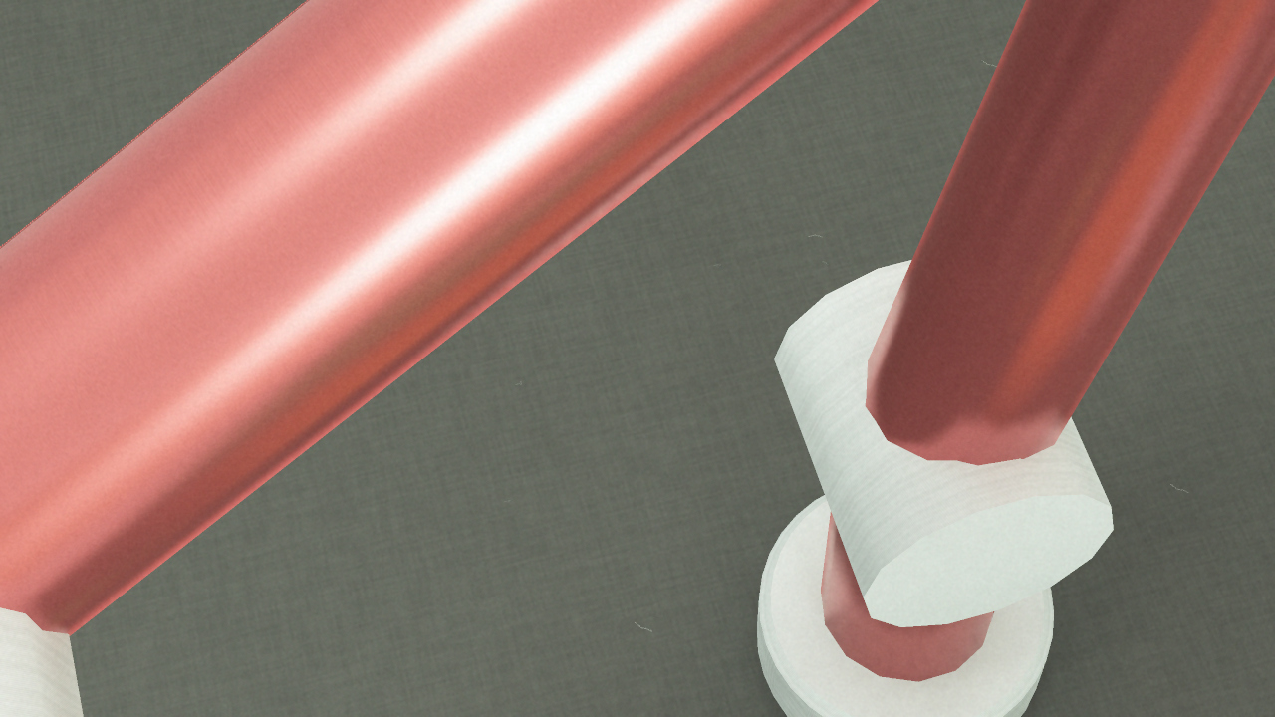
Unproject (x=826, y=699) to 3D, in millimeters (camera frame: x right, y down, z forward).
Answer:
(66, 119, 792)

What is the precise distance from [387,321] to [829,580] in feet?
1.38

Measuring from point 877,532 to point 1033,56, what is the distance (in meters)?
0.18

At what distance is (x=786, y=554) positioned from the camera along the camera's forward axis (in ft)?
2.69

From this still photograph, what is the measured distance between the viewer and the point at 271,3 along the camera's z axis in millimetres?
999

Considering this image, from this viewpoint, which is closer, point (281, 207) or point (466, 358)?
point (281, 207)

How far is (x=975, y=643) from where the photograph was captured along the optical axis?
0.79 metres

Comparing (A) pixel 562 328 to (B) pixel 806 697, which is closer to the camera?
(B) pixel 806 697

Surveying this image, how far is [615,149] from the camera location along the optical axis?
1.244 ft

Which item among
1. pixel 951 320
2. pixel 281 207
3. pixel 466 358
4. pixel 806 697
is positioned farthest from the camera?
pixel 466 358

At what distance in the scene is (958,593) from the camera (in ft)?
2.30

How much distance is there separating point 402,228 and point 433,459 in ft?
1.69

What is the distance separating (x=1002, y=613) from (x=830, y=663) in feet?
0.21

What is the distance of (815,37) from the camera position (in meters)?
0.39

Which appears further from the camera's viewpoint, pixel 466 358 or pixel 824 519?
pixel 466 358

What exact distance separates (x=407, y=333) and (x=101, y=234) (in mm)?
53

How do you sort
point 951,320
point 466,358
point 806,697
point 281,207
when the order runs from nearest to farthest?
point 281,207
point 951,320
point 806,697
point 466,358

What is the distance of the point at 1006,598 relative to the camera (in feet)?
2.35

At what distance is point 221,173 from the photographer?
37.3cm

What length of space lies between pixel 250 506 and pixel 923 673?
0.27 meters

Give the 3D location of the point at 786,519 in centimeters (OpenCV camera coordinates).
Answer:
(5.7, 6.1, 86.7)

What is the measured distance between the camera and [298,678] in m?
0.84

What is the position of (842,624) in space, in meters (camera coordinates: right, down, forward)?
(0.071, 0.092, 0.787)
